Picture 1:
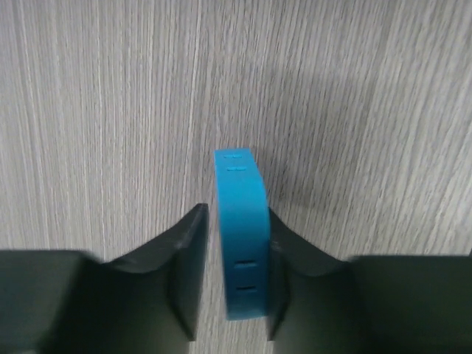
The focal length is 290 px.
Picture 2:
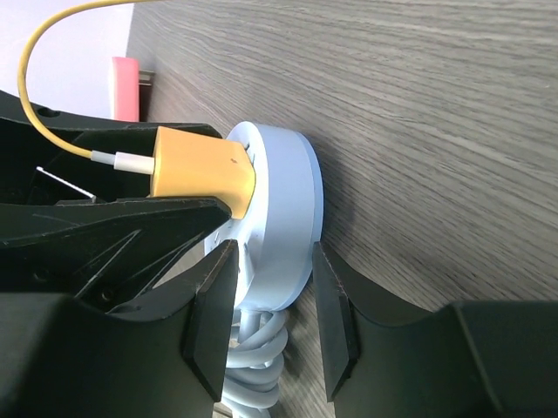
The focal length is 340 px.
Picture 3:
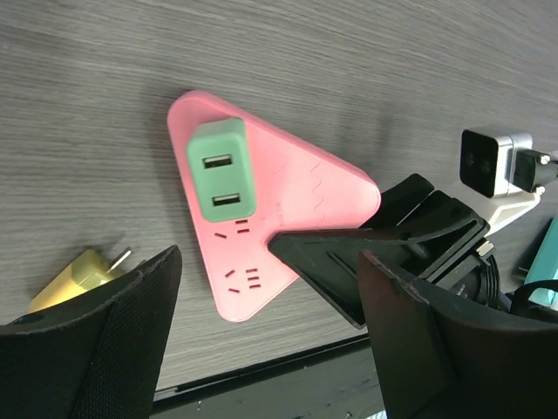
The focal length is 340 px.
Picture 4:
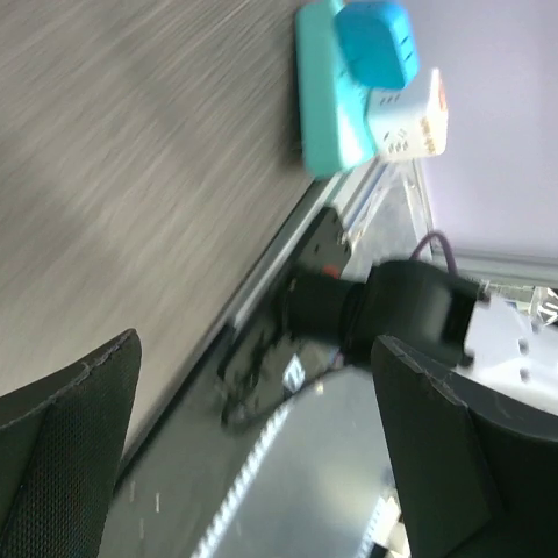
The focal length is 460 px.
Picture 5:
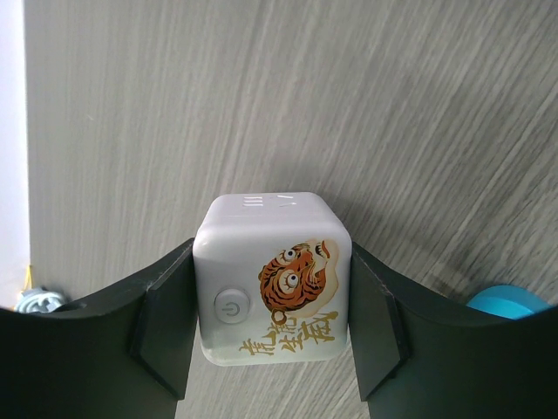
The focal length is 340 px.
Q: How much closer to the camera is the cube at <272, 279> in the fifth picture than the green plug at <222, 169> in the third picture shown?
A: 1.2 inches
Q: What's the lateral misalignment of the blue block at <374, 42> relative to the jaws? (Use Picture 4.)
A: right 3.3 inches
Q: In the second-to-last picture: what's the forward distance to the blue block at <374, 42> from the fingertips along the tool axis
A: ~10.6 inches
